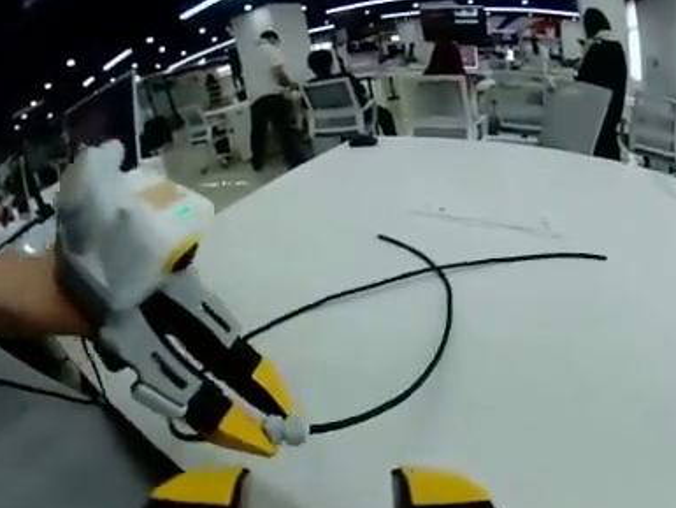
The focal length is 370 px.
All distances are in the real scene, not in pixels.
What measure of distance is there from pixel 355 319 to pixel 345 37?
3.752 m

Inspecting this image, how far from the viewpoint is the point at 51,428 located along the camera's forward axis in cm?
33.6

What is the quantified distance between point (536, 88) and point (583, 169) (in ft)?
7.979

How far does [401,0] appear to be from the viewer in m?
5.169

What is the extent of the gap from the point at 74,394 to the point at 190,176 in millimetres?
4816

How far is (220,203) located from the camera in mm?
3486

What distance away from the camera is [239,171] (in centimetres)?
444.7

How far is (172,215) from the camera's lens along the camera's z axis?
0.532ft

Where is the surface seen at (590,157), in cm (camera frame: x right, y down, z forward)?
(76.0, -32.2, 90.8)

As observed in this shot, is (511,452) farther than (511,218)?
No

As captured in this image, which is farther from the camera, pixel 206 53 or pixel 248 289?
pixel 206 53

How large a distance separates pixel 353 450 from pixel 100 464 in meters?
0.277

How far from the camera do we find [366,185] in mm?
856

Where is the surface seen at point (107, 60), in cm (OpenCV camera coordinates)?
(-372.3, -340.5, 469.6)

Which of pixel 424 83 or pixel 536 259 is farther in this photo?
pixel 424 83

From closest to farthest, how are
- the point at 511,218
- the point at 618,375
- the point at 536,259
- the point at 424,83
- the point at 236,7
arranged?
the point at 618,375 → the point at 536,259 → the point at 511,218 → the point at 424,83 → the point at 236,7

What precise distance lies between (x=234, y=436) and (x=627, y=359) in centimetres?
40.0

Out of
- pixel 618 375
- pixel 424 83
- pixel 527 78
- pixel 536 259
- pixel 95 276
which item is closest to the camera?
pixel 95 276

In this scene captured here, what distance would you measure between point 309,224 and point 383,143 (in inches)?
24.45

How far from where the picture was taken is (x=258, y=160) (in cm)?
419.9

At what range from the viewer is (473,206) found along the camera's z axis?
67.7 cm

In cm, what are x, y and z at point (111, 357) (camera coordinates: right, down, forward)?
(-13.3, 5.7, 18.1)

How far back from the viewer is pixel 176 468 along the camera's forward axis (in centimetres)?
29.0
